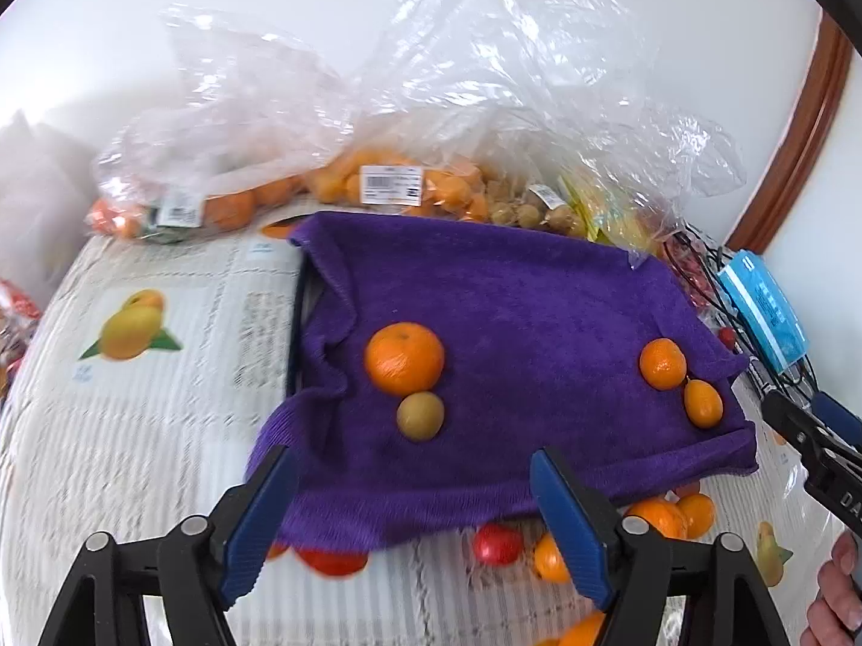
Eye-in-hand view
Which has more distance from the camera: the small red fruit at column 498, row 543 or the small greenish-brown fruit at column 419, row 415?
The small greenish-brown fruit.
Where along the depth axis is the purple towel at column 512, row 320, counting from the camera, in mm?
263 millimetres.
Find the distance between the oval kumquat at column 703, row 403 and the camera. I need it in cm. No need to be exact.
22 centimetres.
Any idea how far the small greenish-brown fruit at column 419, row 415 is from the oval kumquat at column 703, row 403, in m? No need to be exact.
0.22 metres.
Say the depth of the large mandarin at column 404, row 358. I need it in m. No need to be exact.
0.19 metres.
